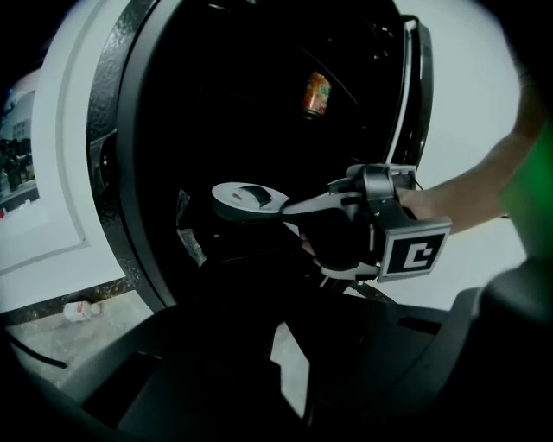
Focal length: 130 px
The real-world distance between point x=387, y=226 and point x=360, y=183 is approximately 7.0 centimeters.
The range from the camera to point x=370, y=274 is 10.9 centimeters.
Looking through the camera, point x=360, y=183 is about 12.8 centimeters away.
